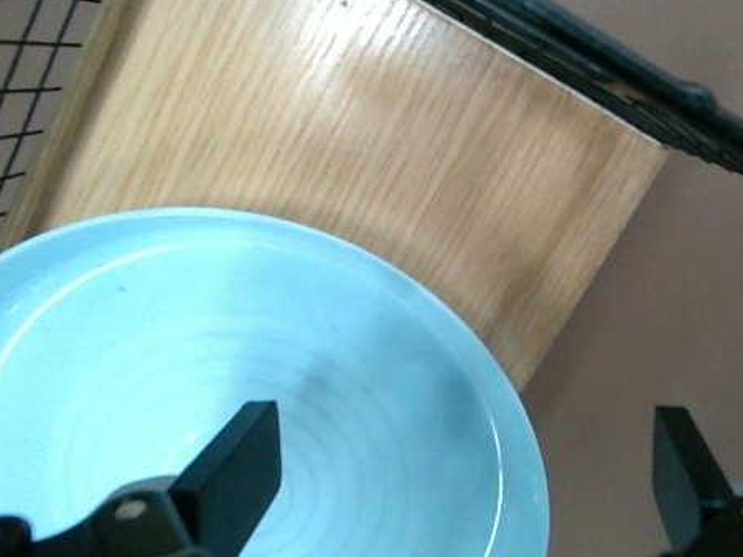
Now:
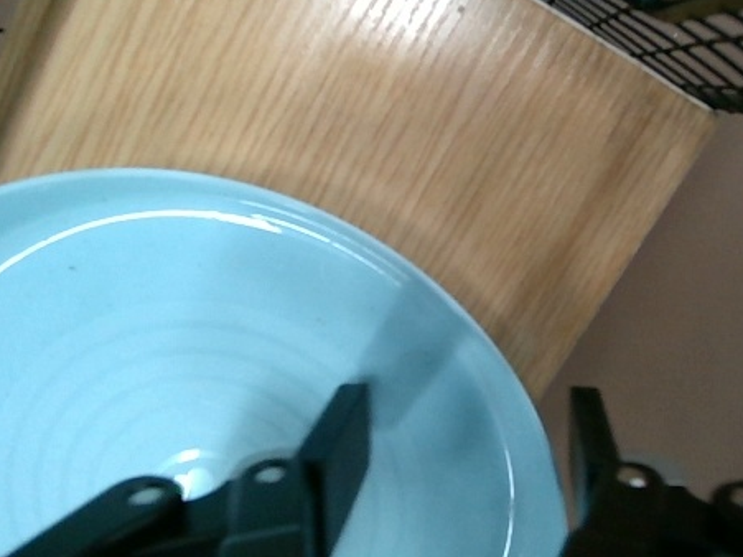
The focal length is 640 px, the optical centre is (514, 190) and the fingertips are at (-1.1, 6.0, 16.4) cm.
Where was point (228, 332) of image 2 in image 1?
[256, 340]
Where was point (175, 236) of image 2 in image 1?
[211, 261]
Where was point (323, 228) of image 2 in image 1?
[333, 251]
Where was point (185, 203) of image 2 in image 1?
[216, 234]
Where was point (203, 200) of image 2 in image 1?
[232, 231]
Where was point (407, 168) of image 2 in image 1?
[407, 199]
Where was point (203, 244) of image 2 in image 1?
[234, 267]
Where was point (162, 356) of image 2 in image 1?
[199, 362]
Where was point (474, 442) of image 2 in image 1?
[469, 431]
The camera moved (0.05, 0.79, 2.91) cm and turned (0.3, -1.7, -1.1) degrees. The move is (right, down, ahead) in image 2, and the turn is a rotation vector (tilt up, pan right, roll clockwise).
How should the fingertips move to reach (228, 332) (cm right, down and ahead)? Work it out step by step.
Match in image 1: (256, 340)
Lens distortion: small
With the camera's turn undone = (256, 340) rotated by (-0.3, 1.7, 1.1) degrees = (275, 337)
Disparity in x = 275 - 228 = 47 px
Pixels from centre = 275 - 514 = -239 px
Depth = (focal length * move right - pixels from centre * move ahead) / disparity = (640 * 0.05 - (-239) * 2.91) / 47 = (32 - (-695.49)) / 47 = 727.49 / 47 = 15.5 cm
Right of the camera = (x - centre x) * depth / focal length = (228 - 514) * 15.5 / 640 = -6.9 cm
Down from the camera = (y - centre y) * depth / focal length = (332 - 190) * 15.5 / 640 = 3.4 cm
From the fingertips = (right, down, depth) - fingertips = (-6.9, 3.4, 15.5) - (-1.1, 6.0, 16.4) = (-5.8, -2.6, -0.9) cm
Between the fingers? no
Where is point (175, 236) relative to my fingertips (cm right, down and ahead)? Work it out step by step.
Match in image 1: (211, 261)
Lens distortion: small
With the camera's turn undone = (211, 261) rotated by (-0.3, 1.7, 1.1) degrees = (232, 258)
Disparity in x = 232 - 175 = 57 px
Pixels from centre = 232 - 514 = -282 px
Depth = (focal length * move right - pixels from centre * move ahead) / disparity = (640 * 0.05 - (-282) * 2.91) / 57 = (32 - (-820.62)) / 57 = 852.62 / 57 = 15.0 cm
Right of the camera = (x - centre x) * depth / focal length = (175 - 514) * 15.0 / 640 = -7.9 cm
Down from the camera = (y - centre y) * depth / focal length = (236 - 190) * 15.0 / 640 = 1.1 cm
From the fingertips = (right, down, depth) - fingertips = (-7.9, 1.1, 15.0) - (-1.1, 6.0, 16.4) = (-6.8, -4.9, -1.4) cm
Between the fingers? no
